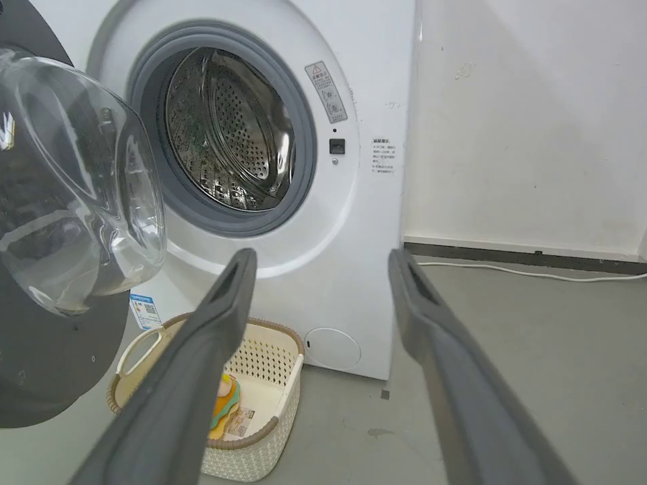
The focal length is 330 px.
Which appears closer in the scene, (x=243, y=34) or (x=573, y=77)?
(x=243, y=34)

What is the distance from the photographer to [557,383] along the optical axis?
664 millimetres

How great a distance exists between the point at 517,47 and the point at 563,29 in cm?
9.5

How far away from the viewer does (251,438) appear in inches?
17.23

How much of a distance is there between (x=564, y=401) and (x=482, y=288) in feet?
1.172

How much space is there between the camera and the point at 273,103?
32.68 inches

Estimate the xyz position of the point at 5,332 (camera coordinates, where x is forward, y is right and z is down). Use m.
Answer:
(0.240, -0.245, 0.070)

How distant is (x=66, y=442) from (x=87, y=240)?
0.532m

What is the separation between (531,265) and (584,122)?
0.414 m

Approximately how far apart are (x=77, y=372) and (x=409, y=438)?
20.73 inches

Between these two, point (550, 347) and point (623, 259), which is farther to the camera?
point (623, 259)

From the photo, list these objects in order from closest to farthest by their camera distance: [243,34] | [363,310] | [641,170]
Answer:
[243,34]
[363,310]
[641,170]

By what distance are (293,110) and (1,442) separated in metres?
0.825

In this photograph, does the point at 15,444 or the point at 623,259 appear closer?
the point at 15,444

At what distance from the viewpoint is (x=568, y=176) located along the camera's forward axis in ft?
2.865

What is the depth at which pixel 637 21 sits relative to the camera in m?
0.687

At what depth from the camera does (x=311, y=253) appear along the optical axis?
562 mm

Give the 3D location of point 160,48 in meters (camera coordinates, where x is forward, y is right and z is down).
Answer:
(0.475, -0.243, -0.291)

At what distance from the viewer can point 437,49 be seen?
0.816 m

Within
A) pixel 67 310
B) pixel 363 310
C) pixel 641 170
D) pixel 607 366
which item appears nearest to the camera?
pixel 67 310

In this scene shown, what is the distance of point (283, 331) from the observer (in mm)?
617

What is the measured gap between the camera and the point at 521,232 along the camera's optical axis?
97.6 cm

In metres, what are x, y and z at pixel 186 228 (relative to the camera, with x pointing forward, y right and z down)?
(0.629, -0.265, -0.028)
